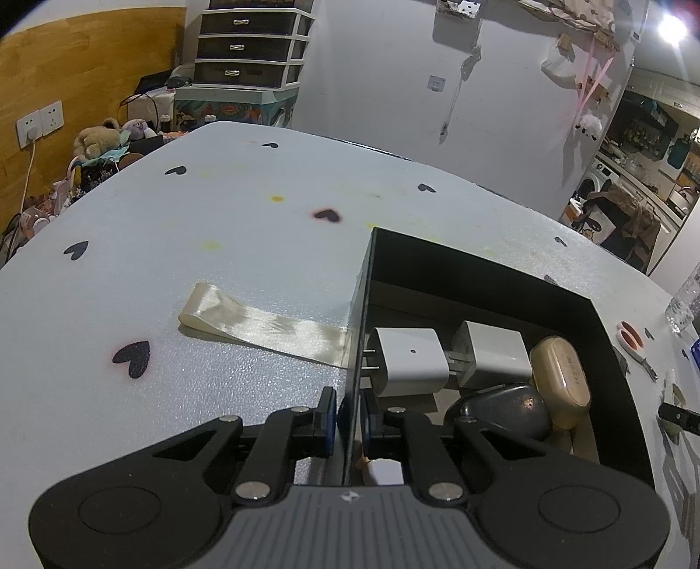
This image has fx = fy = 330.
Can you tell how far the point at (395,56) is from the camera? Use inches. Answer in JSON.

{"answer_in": 33.1}

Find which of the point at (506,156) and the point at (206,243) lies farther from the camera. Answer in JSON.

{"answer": "point at (506,156)"}

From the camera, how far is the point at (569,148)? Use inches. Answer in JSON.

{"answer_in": 35.3}

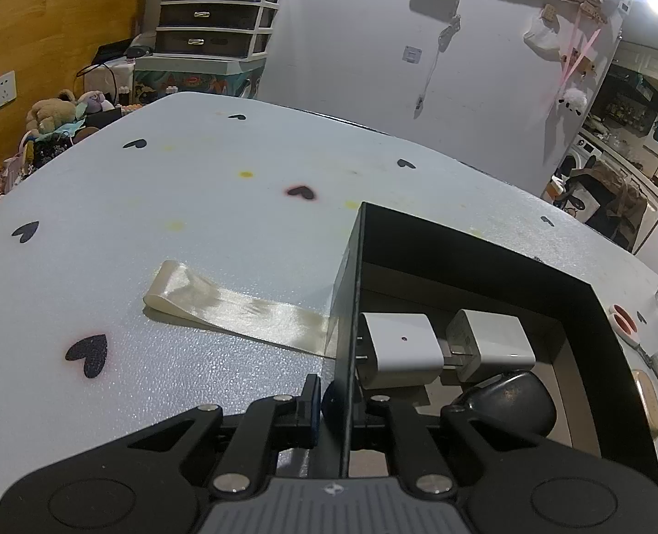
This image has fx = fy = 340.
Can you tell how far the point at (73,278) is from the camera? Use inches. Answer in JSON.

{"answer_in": 7.5}

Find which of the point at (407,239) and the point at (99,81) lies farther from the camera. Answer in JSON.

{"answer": "point at (99,81)"}

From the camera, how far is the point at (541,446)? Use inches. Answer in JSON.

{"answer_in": 2.4}

